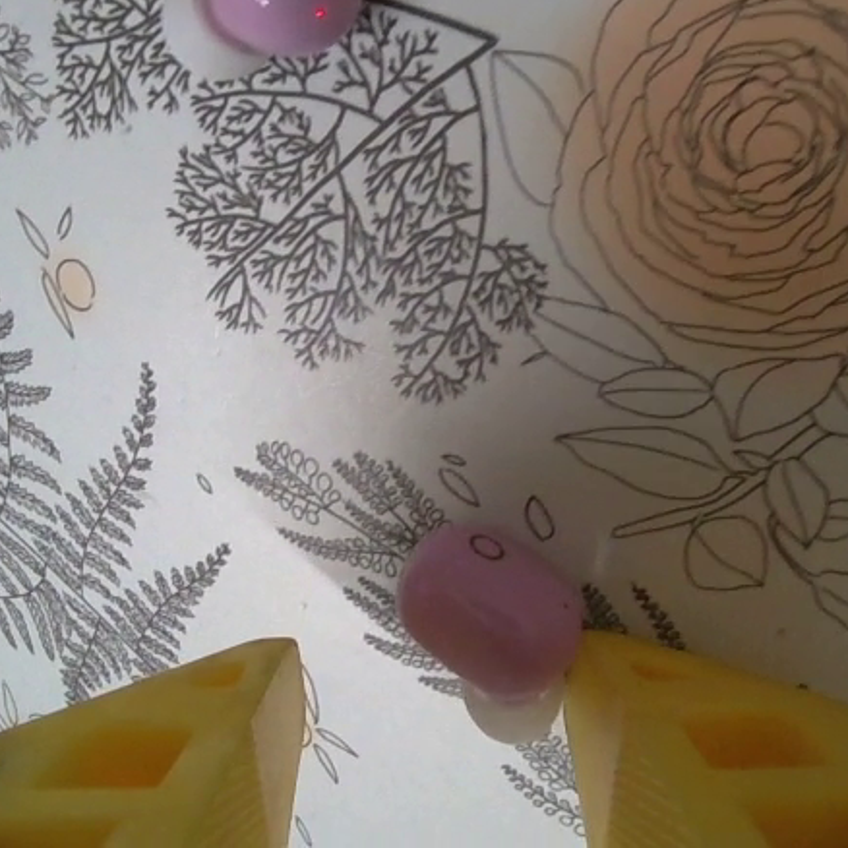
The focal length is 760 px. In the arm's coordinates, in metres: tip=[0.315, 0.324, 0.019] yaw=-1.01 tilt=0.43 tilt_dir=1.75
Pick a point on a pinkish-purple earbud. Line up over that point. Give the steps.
Pinkish-purple earbud: pixel (488, 606)
Spot straight below the gripper: (435, 670)
Offset right in the image ~ 0.009 m
Offset up in the image ~ 0.014 m
Image right, in the arm's axes = (cos(yaw), sin(yaw)) = (cos(-1.01), sin(-1.01)) = (0.532, -0.847)
Image up, in the arm's axes = (-sin(yaw), cos(yaw)) = (0.847, 0.532)
Move = offset right * image right + offset up * image up = 0.009 * (0.532, -0.847) + 0.014 * (0.847, 0.532) = (0.017, 0.000) m
New position = tip + move = (0.315, 0.324) + (0.017, 0.000) = (0.332, 0.324) m
Distance to move = sqrt(0.017**2 + 0.000**2) = 0.017 m
Lined up to begin with (within 0.02 m)? 0.017 < 0.02, so yes
